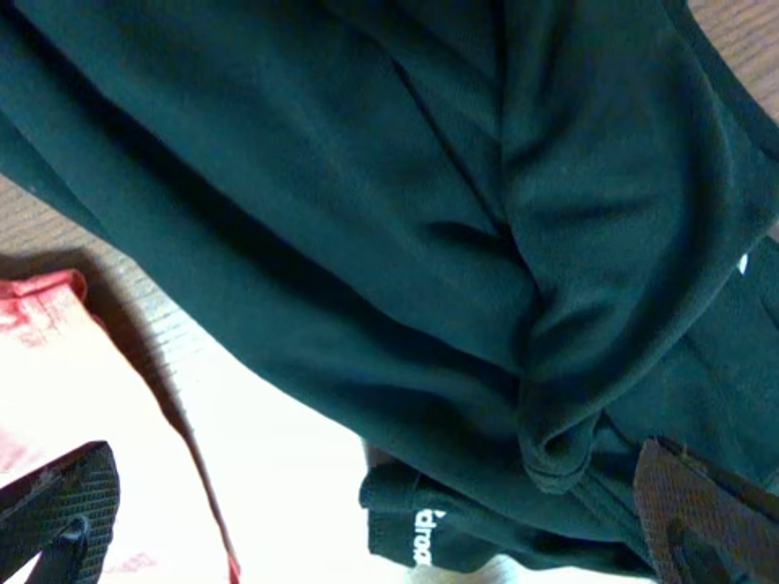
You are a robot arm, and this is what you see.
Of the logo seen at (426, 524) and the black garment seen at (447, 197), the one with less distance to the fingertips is the black garment.
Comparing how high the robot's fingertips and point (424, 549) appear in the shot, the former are higher.
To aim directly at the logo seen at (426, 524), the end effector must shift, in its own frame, down.
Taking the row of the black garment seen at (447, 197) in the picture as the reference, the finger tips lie below it.
